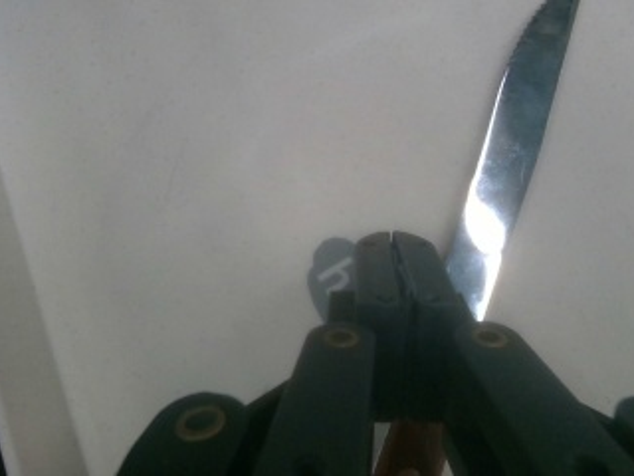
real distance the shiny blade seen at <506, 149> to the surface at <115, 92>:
11 cm
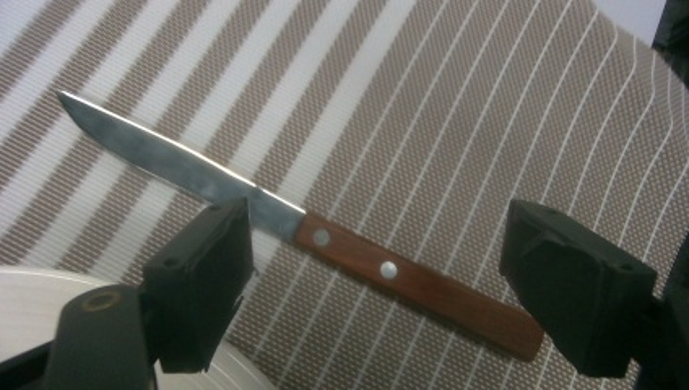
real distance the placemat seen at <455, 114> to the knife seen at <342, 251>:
8 cm
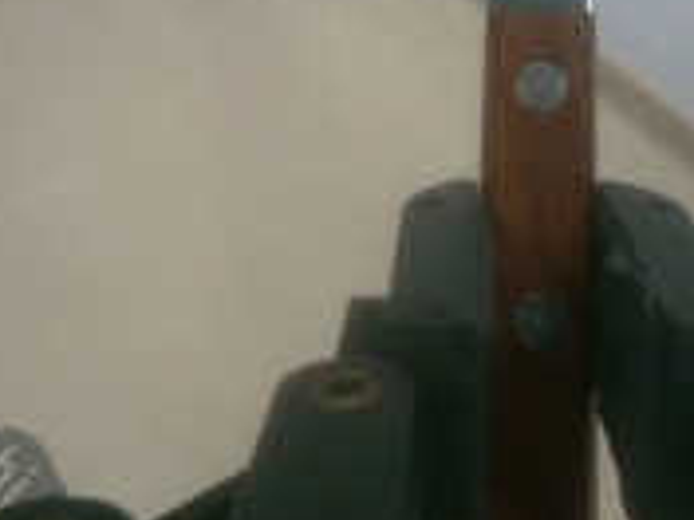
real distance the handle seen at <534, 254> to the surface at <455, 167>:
15 cm
